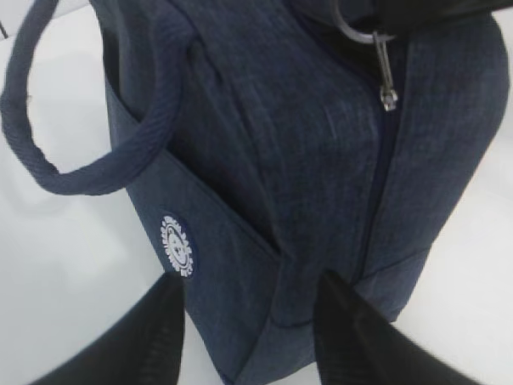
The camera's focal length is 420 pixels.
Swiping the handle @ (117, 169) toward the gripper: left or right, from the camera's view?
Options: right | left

right

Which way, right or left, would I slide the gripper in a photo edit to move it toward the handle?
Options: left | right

left

